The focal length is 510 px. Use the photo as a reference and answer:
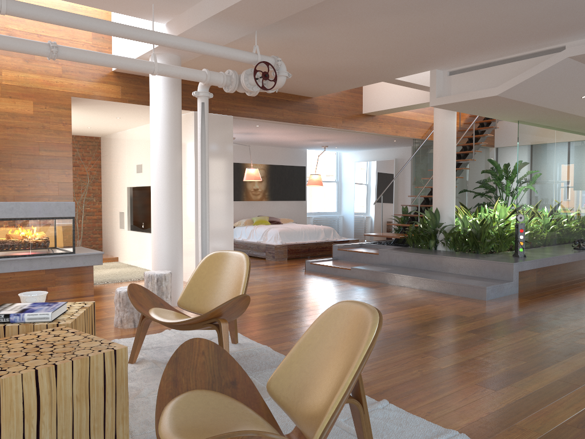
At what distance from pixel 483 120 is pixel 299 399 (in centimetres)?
932

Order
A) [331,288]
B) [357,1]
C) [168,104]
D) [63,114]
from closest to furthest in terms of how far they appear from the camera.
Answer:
1. [357,1]
2. [168,104]
3. [63,114]
4. [331,288]

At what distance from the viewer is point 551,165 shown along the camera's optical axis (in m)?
8.03

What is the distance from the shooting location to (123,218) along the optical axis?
8.65 metres

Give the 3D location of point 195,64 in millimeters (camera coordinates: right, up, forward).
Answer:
(-1142, 1818, 5940)

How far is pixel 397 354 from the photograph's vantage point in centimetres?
370

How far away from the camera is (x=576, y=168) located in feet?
28.3

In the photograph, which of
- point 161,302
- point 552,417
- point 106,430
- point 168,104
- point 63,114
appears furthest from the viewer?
point 63,114

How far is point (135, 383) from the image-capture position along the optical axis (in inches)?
122

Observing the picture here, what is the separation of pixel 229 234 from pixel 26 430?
5242mm

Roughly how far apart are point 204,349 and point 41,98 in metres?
4.45

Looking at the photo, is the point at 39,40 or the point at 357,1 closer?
the point at 357,1

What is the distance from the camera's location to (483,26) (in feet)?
15.2

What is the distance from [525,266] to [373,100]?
3702mm

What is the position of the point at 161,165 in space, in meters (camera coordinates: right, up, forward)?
(-1.35, 0.56, 5.24)

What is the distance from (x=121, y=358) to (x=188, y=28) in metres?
3.29

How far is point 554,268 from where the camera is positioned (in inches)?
289

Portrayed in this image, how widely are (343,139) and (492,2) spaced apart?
6452 millimetres

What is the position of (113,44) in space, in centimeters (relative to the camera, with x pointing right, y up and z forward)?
(-207, 203, 587)

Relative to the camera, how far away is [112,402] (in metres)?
2.07

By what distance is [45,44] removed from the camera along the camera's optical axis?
378 cm

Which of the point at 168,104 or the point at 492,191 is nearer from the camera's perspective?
the point at 168,104
